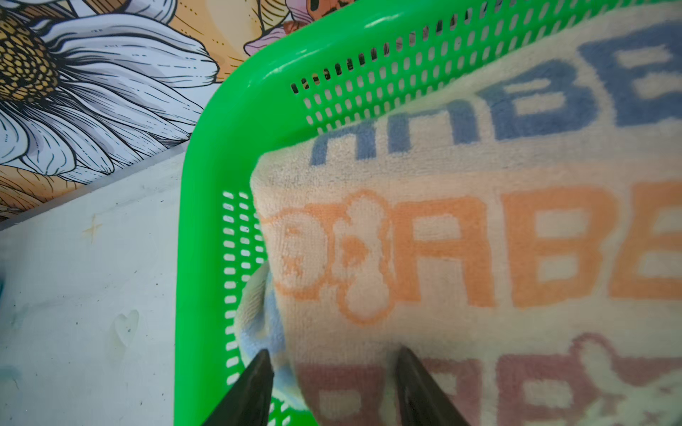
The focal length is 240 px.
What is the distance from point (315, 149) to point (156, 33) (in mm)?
202

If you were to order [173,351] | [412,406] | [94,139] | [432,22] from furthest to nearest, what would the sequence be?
1. [94,139]
2. [173,351]
3. [432,22]
4. [412,406]

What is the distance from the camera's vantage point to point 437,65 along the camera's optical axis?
148mm

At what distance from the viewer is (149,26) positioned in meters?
0.194

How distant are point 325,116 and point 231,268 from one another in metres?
0.114

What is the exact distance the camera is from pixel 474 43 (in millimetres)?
139

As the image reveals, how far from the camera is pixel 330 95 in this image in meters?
0.157

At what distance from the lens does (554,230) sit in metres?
0.083

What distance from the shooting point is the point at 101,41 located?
197 mm

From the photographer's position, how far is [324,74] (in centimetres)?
14.5

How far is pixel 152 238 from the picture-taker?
10.49 inches

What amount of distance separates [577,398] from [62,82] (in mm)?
404

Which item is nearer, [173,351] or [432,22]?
[432,22]

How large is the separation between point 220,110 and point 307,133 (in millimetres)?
59

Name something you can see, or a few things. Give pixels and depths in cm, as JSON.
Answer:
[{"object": "green basket", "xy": [206, 185], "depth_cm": 13.6}]

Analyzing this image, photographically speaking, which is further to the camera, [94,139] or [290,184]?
[94,139]

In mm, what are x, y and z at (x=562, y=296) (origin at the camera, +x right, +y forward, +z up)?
(78, 81, -23)

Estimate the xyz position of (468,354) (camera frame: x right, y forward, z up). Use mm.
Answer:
(47, 84, -42)
